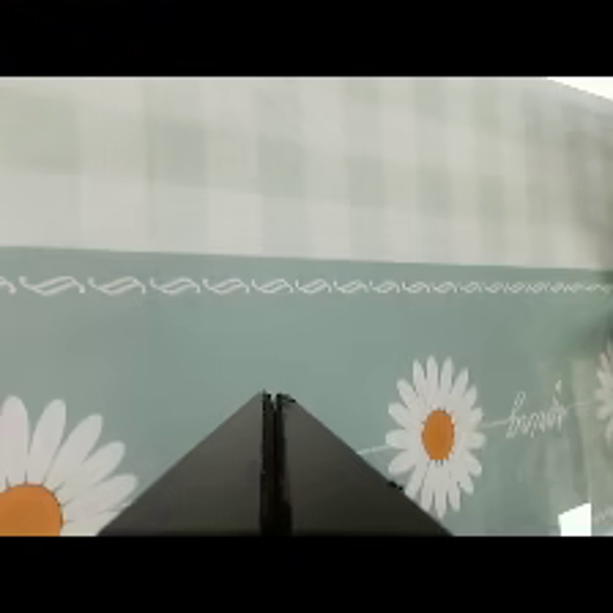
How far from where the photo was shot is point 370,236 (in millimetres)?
465

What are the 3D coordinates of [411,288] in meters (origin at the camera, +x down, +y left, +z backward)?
(-0.021, -0.094, -0.488)

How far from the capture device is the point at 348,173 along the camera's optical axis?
0.456m

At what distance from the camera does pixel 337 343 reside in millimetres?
438

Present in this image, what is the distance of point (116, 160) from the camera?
1.143ft

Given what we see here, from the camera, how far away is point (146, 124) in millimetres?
361

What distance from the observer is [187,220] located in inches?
14.69

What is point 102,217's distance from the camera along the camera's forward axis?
34.1 cm

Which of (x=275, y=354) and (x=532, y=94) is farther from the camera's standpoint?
(x=532, y=94)

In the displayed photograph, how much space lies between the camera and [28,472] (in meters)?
0.309

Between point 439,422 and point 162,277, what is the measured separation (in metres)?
0.249

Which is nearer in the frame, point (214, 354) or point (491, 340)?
point (214, 354)

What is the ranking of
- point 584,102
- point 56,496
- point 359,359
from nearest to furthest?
point 56,496 < point 359,359 < point 584,102

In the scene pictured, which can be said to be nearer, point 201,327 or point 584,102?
point 201,327

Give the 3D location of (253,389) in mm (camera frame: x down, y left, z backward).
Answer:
(44, 19, -393)

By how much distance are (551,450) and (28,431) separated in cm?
46.0

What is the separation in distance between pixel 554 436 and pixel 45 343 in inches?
18.18

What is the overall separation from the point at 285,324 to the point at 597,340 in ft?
1.295

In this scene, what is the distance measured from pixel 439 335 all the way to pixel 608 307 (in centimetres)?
27.3

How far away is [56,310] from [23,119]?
9.4cm

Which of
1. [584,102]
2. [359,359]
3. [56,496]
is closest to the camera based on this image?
[56,496]

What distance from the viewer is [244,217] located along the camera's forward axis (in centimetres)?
39.8

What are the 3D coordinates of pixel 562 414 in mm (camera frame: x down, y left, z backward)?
(90, -254, -604)
